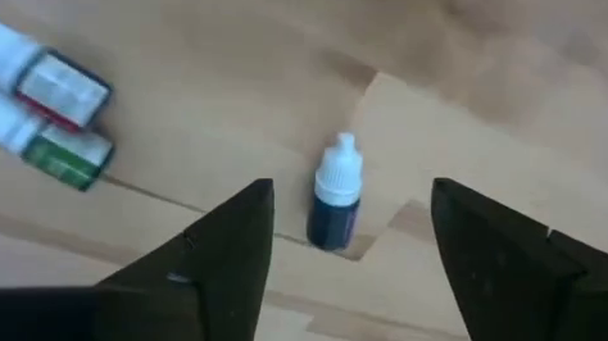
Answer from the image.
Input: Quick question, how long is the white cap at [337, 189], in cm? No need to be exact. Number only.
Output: 3
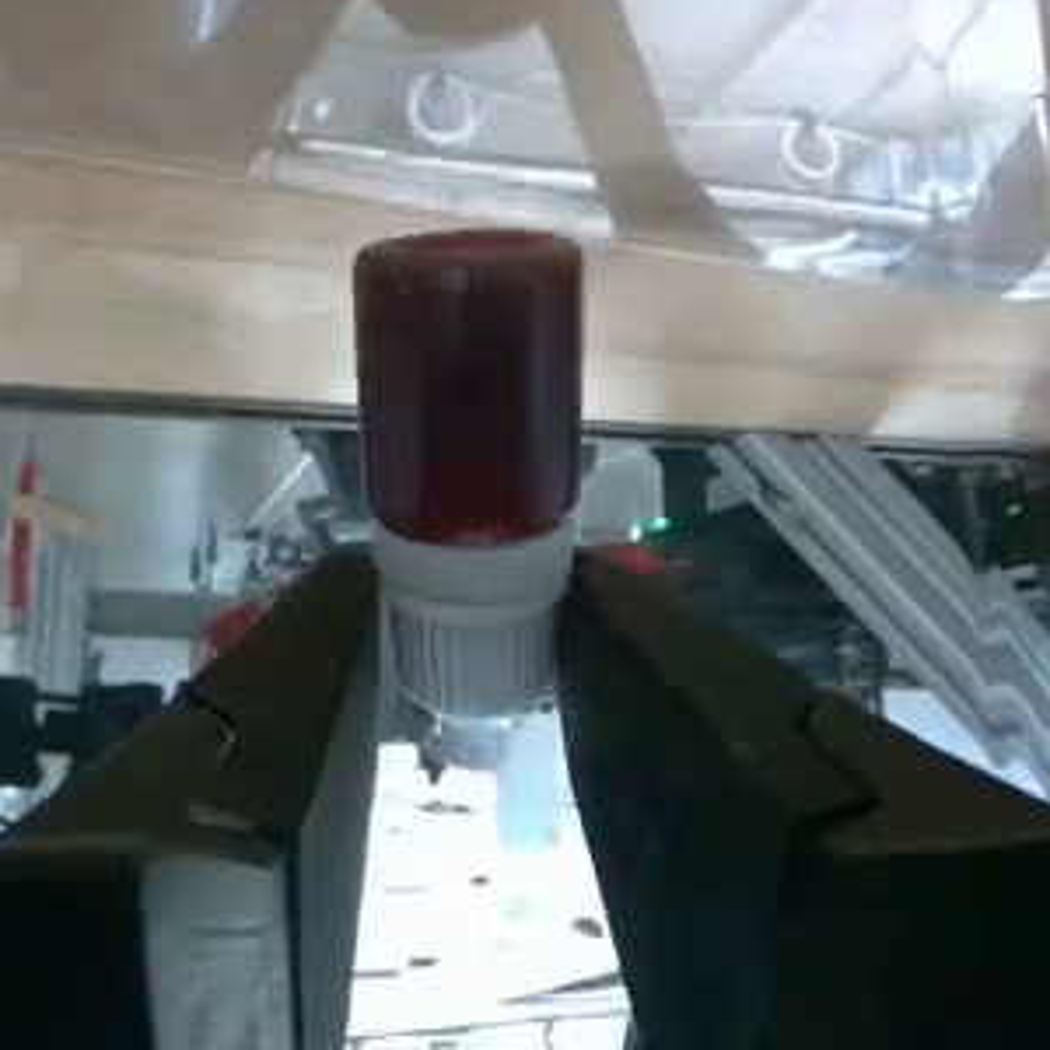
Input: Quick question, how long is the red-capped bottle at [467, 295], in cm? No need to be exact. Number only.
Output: 4
